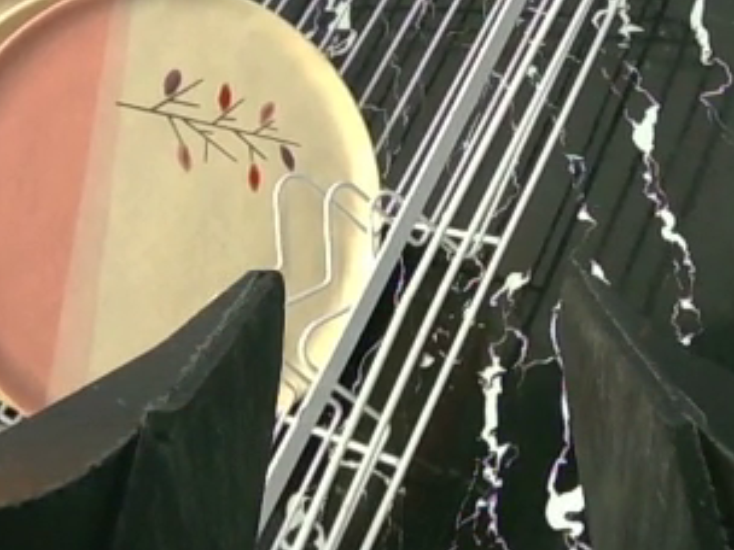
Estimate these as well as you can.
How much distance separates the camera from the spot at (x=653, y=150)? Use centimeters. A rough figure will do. roughly 44 cm
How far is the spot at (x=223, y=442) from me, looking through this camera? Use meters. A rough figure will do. roughly 0.11 m
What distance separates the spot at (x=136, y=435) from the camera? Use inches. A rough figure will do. roughly 3 in
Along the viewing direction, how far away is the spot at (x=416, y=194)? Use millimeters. roughly 354 mm
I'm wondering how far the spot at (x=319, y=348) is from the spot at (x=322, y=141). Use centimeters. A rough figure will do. roughly 10 cm
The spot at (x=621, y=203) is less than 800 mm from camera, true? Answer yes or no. yes
